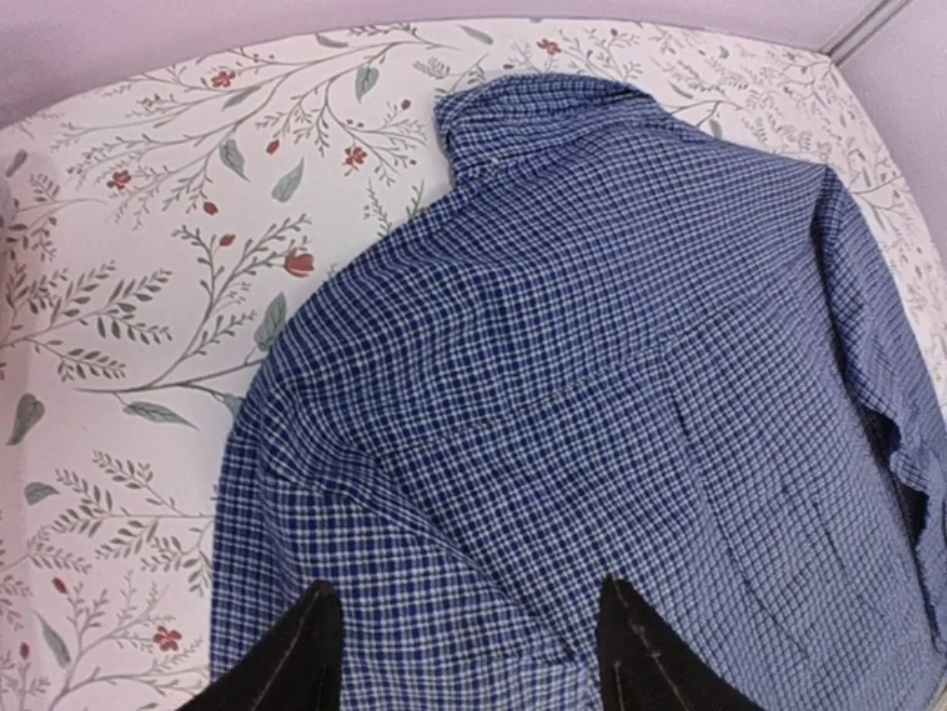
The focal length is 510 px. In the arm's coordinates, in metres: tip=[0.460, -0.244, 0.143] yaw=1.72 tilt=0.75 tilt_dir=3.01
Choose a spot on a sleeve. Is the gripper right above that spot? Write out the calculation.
Sleeve: pixel (885, 371)
Spot straight below the gripper: (406, 547)
Offset right in the image ≈ 0.392 m
Offset up in the image ≈ 0.095 m
Image right, in the arm's axes = (cos(yaw), sin(yaw)) = (cos(1.72), sin(1.72)) = (-0.149, 0.989)
Image up, in the arm's axes = (-sin(yaw), cos(yaw)) = (-0.989, -0.149)
Move = offset right × image right + offset up × image up = 0.392 × (-0.149, 0.989) + 0.095 × (-0.989, -0.149) = (-0.152, 0.374) m
New position = tip + move = (0.460, -0.244) + (-0.152, 0.374) = (0.308, 0.130) m
Length of the move = √((-0.152)² + 0.374²) = 0.404 m
Lined up (within 0.02 m)? 0.404 ≥ 0.02, so no
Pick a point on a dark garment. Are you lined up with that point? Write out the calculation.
Dark garment: pixel (290, 673)
Spot straight below the gripper: (406, 547)
Offset right in the image ≈ -0.034 m
Offset up in the image ≈ -0.007 m
Image right, in the arm's axes = (cos(yaw), sin(yaw)) = (cos(1.72), sin(1.72)) = (-0.149, 0.989)
Image up, in the arm's axes = (-sin(yaw), cos(yaw)) = (-0.989, -0.149)
Move = offset right × image right + offset up × image up = -0.034 × (-0.149, 0.989) + (-0.007) × (-0.989, -0.149) = (0.012, -0.033) m
New position = tip + move = (0.460, -0.244) + (0.012, -0.033) = (0.472, -0.277) m
Length of the move = √(0.012² + (-0.033)²) = 0.035 m
Lined up (within 0.02 m)? 0.035 ≥ 0.02, so no
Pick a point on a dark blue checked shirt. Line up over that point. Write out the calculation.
Dark blue checked shirt: pixel (629, 362)
Spot straight below the gripper: (406, 547)
Offset right in the image ≈ 0.126 m
Offset up in the image ≈ 0.090 m
Image right, in the arm's axes = (cos(yaw), sin(yaw)) = (cos(1.72), sin(1.72)) = (-0.149, 0.989)
Image up, in the arm's axes = (-sin(yaw), cos(yaw)) = (-0.989, -0.149)
Move = offset right × image right + offset up × image up = 0.126 × (-0.149, 0.989) + 0.090 × (-0.989, -0.149) = (-0.108, 0.111) m
New position = tip + move = (0.460, -0.244) + (-0.108, 0.111) = (0.352, -0.133) m
Length of the move = √((-0.108)² + 0.111²) = 0.155 m
Lined up before moving (within 0.02 m)? 0.155 ≥ 0.02, so no
